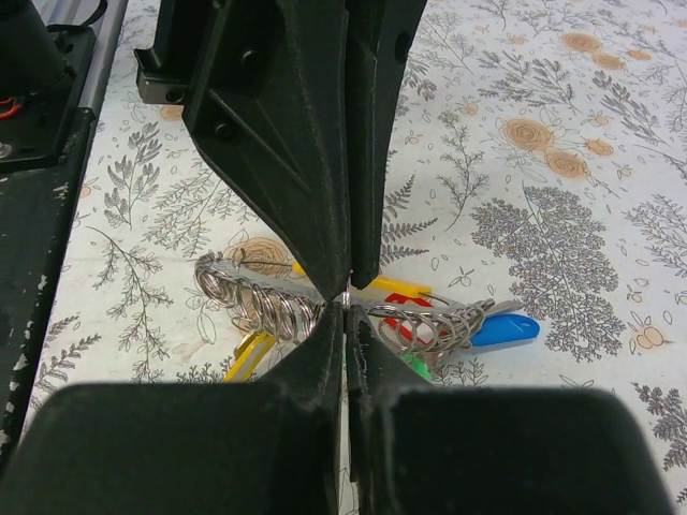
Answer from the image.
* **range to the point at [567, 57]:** 405 mm
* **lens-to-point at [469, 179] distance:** 299 mm
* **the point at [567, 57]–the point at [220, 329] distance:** 410 mm
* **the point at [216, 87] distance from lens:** 137 mm
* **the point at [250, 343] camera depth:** 209 mm
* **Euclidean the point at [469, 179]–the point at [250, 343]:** 190 mm
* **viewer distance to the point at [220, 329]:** 225 mm
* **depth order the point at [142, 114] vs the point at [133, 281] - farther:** the point at [142, 114]
